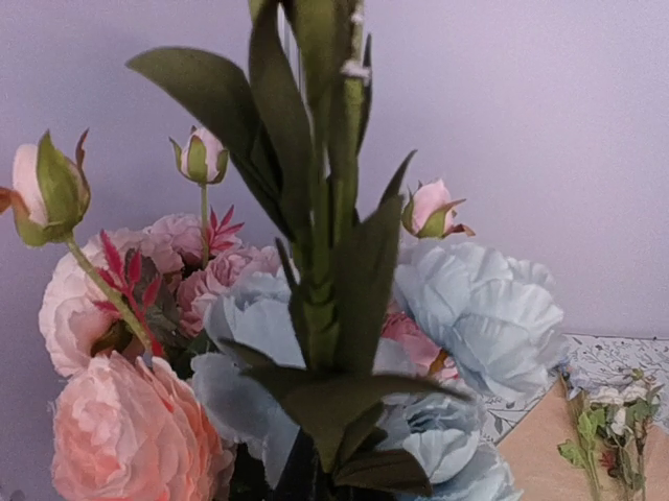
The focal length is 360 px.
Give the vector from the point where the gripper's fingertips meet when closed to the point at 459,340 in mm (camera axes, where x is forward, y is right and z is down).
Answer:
(10, 39, -22)

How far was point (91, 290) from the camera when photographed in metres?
0.105

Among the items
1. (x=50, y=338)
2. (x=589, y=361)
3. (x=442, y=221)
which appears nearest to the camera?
(x=50, y=338)

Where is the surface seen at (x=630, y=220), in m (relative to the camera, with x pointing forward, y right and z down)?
(0.515, 0.573, -0.048)

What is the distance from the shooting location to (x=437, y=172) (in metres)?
0.576

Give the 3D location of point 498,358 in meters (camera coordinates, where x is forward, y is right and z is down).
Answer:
(0.096, 0.050, 0.034)

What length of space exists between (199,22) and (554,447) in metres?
0.779

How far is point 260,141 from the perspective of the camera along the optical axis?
6.9 cm

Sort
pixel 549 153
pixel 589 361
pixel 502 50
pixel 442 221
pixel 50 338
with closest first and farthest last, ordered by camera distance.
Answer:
pixel 50 338 < pixel 442 221 < pixel 502 50 < pixel 549 153 < pixel 589 361

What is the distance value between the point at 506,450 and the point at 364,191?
19.70 inches

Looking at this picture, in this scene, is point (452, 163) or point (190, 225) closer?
point (190, 225)

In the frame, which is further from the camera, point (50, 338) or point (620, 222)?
point (620, 222)

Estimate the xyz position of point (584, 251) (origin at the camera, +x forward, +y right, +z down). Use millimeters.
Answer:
(572, 491, 10)

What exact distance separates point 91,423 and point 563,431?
65.4cm

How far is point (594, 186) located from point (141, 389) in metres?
0.687

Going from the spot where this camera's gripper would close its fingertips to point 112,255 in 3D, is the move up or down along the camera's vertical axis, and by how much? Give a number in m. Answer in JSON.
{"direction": "up", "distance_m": 0.049}

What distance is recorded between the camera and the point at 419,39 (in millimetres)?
471

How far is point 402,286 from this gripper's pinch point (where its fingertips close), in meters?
0.051

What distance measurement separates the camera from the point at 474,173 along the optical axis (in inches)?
22.10

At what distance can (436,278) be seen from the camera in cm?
11.0

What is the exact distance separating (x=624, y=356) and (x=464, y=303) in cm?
79.9

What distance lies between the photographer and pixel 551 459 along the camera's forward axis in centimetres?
41.9

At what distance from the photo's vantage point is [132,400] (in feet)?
0.290

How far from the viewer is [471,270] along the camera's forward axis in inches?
4.22

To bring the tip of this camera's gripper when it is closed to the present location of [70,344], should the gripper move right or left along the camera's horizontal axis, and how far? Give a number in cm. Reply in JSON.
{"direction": "left", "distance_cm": 9.6}

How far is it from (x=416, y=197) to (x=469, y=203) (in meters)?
0.464

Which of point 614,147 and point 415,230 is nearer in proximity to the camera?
point 415,230
